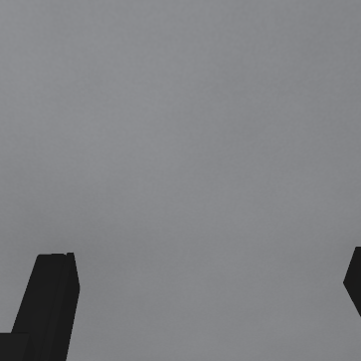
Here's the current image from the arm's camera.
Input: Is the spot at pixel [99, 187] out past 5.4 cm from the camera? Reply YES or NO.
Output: YES
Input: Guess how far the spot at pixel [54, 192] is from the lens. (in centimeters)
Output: 9.2 cm
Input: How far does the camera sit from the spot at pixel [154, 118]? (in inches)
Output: 3.3 in
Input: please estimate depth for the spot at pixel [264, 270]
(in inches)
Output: 4.4 in
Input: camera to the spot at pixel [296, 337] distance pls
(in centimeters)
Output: 13.0 cm
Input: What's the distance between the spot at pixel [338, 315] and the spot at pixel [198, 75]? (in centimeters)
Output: 9.0 cm
